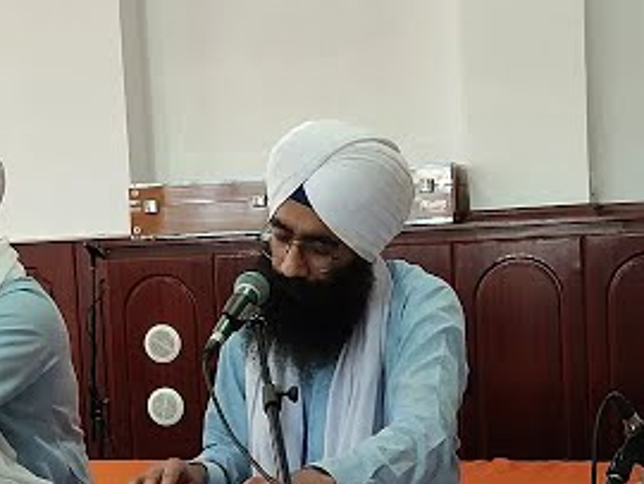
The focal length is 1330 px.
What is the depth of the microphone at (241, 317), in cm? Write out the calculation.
Opposite edges: (253, 269), (213, 353)
Physical span across the line of sight ≈ 12.6 cm
Span in pixels = sqrt((253 - 213)^2 + (353 - 269)^2) = 93 px
Depth = focal length * physical span / span in pixels = 1330 * 12.6 / 93 = 180.2 cm
